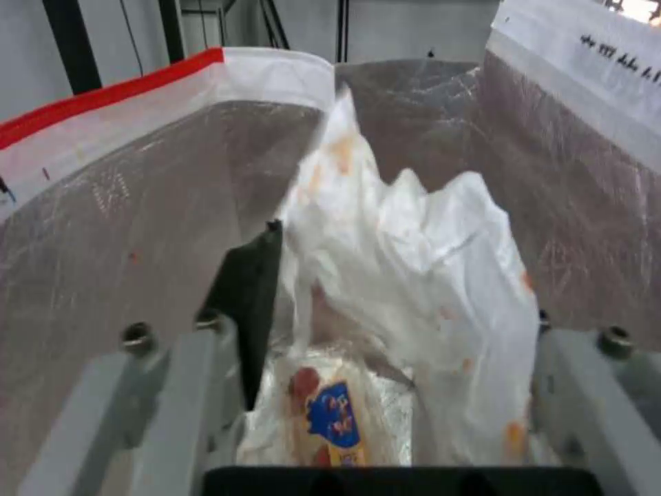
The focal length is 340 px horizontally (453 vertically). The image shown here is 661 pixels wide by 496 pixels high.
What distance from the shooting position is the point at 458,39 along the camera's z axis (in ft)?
8.844

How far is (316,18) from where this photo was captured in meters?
2.579

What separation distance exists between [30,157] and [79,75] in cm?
64.5

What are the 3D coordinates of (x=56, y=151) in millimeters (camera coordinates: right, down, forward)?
(-162, -45, 193)

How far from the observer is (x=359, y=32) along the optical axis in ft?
8.619

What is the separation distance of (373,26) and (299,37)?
589 mm

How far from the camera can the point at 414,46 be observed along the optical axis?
106.25 inches

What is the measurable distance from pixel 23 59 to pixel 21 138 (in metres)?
0.658

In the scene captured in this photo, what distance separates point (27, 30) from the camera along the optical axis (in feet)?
2.078

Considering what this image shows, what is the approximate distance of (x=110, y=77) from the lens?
0.849 m

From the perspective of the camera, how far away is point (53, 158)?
0.193m

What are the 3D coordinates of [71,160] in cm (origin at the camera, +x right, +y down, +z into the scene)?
(-15.9, -4.2, 19.9)

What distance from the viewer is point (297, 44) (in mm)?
2631

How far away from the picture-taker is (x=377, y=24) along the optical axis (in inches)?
102.59

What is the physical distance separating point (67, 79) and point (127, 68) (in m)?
0.214

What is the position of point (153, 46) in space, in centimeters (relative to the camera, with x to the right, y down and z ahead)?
(-57.0, -49.4, 105.0)
